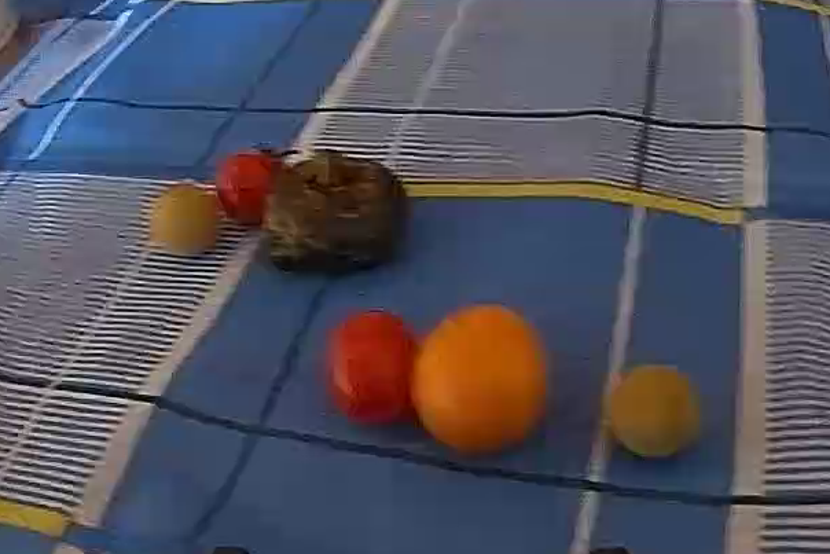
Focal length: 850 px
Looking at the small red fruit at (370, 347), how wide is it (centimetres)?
2.3 cm, roughly.
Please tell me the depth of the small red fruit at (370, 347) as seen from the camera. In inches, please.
Somewhere near 8.9 in.
